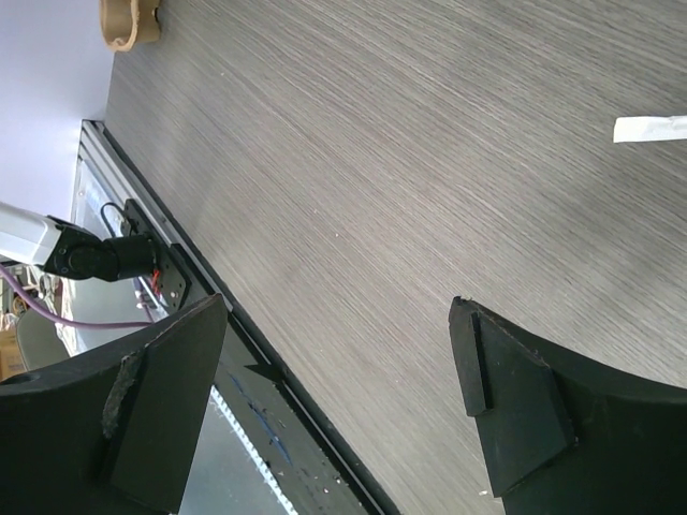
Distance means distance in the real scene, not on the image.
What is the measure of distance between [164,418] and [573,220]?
0.848 ft

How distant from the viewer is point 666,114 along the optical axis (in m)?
0.228

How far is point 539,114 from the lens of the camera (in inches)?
10.59

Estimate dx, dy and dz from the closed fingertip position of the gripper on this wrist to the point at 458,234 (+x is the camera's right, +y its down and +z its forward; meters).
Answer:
(0.089, -0.035, 0.169)

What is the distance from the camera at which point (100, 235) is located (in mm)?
770

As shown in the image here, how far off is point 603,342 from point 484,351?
0.194m

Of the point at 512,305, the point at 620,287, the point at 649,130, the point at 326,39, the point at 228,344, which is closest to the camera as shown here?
the point at 649,130

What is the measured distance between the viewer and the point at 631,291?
9.90 inches

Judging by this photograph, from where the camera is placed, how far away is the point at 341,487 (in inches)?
17.66

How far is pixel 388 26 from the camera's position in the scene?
32.9 cm

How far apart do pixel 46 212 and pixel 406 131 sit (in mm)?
791

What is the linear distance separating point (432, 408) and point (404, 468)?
0.254ft

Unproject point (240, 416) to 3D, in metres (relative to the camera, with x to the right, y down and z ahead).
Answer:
(-0.138, 0.212, 0.554)

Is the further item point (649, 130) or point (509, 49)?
point (509, 49)

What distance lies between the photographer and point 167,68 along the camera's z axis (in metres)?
0.540

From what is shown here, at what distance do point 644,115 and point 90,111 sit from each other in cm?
82.0

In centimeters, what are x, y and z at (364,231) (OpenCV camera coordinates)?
(1.7, -2.3, 37.6)

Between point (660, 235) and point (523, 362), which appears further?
point (660, 235)

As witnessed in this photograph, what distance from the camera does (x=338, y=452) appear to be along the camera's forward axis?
0.458m

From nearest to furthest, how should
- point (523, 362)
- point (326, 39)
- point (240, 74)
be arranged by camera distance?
point (523, 362)
point (326, 39)
point (240, 74)

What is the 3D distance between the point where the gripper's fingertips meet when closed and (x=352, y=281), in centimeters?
24.5

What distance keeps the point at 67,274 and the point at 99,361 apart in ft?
1.742

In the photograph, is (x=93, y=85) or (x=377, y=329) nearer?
(x=377, y=329)

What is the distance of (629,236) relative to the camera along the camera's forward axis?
248 mm

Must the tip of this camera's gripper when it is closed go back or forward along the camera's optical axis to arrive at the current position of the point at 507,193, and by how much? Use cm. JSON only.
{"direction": "forward", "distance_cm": 14.1}

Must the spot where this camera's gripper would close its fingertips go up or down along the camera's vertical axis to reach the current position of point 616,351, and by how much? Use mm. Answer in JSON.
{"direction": "down", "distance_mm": 41}

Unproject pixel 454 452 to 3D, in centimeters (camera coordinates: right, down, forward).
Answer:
(9.2, 16.4, 35.1)
